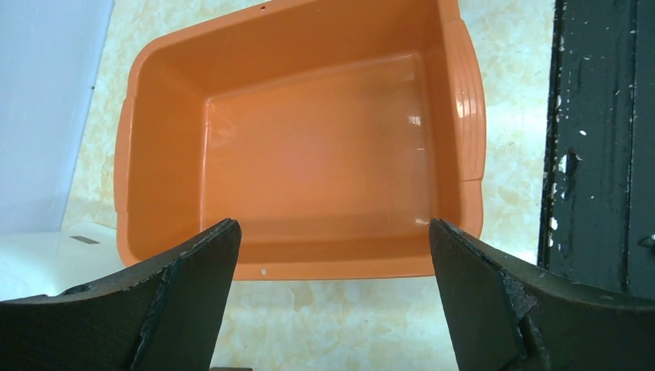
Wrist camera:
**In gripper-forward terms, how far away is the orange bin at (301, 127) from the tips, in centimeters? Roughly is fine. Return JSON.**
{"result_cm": 25}

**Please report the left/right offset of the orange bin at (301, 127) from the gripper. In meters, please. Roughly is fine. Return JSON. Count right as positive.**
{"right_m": -0.04}

